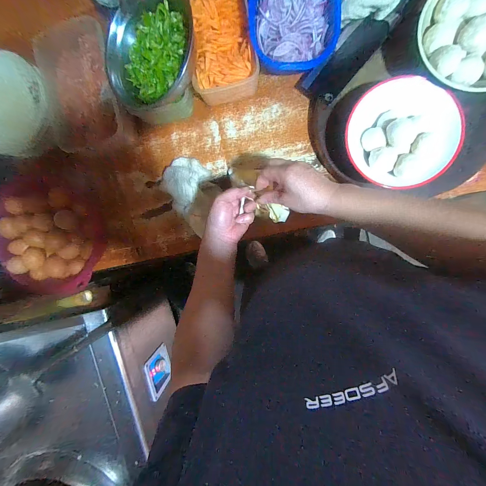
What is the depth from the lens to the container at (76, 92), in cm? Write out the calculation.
Edges: (66, 19), (94, 149)
True size across the view ≈ 31.0 cm
Size in the image = √((94 - 66)² + (149 - 19)²) = 133 px
Focal length ≈ 230 px
Depth = focal length × true size / size in the image = 230 × 31.0 / 133 = 53.6 cm
